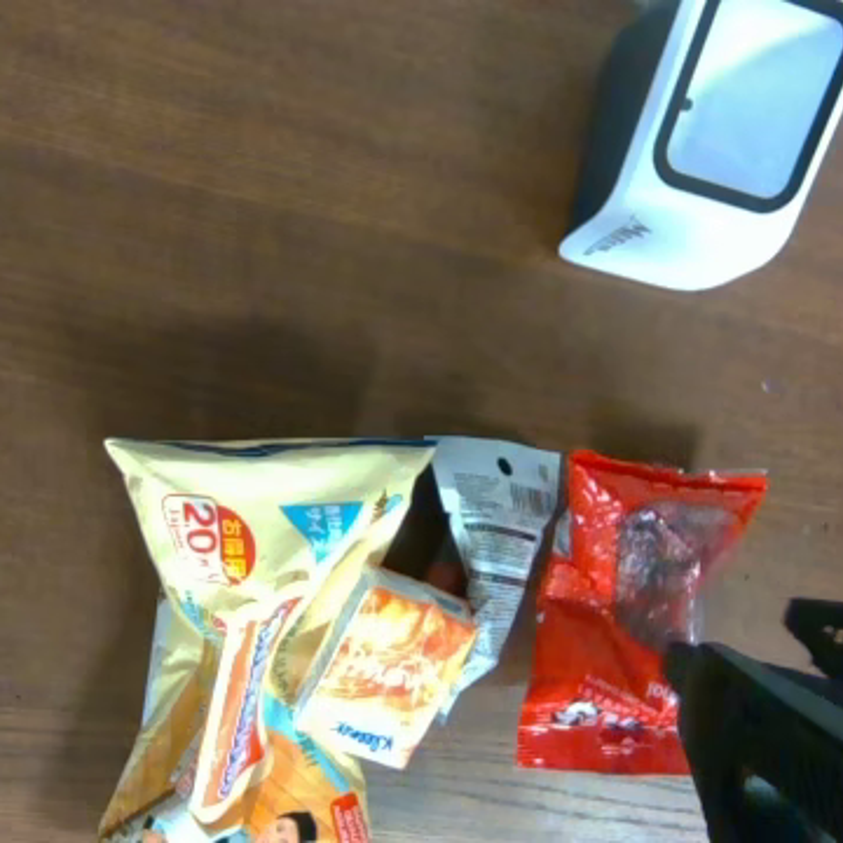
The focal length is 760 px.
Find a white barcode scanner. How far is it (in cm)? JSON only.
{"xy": [729, 71], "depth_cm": 31.4}
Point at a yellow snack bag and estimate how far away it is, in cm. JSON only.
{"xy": [268, 516], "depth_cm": 28.5}
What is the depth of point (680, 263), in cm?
36.1
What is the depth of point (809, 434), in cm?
41.7
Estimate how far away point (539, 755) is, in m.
0.344
